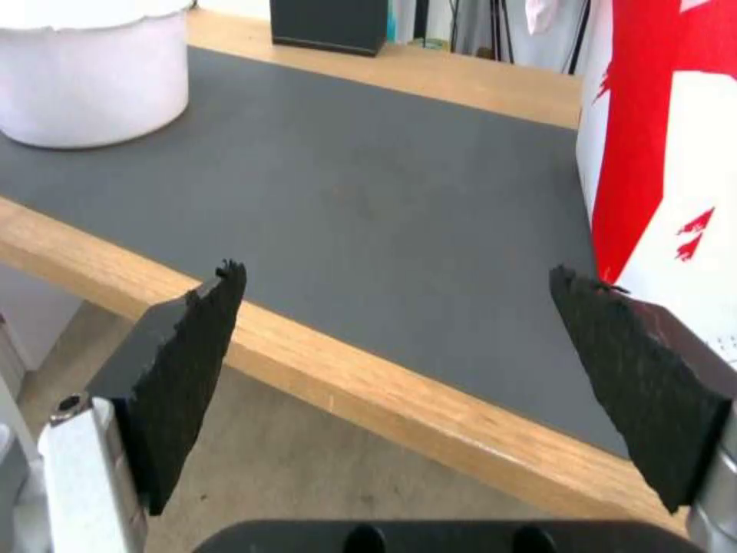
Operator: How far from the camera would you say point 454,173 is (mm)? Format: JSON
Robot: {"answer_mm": 401}
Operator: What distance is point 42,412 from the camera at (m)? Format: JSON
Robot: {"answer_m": 1.072}
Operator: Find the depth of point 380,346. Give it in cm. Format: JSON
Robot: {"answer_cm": 24.3}
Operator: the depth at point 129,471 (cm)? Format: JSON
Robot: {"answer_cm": 7.4}
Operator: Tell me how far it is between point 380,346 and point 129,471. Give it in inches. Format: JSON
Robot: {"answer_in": 7.0}
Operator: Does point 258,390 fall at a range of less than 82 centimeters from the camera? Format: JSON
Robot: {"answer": false}
